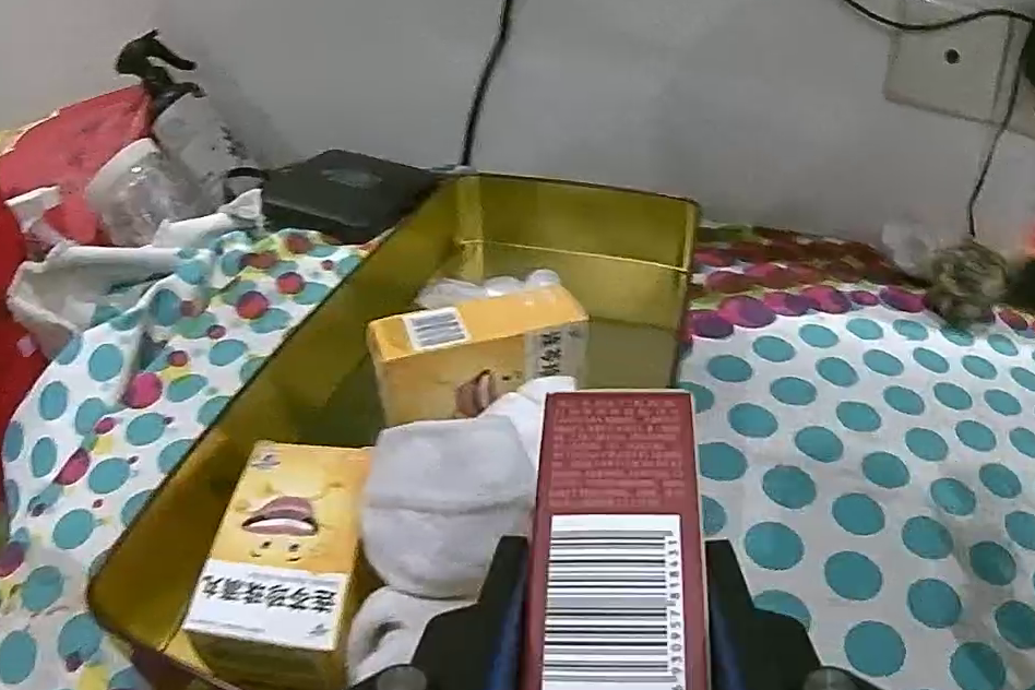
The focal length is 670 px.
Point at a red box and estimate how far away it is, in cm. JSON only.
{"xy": [614, 665], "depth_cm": 9.5}
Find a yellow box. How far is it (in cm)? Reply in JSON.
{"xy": [438, 359], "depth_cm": 25.2}
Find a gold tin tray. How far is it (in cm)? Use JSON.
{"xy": [620, 247], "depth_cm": 41.3}
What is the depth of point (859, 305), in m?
0.41
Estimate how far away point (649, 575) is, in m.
0.11
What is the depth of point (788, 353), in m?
0.36
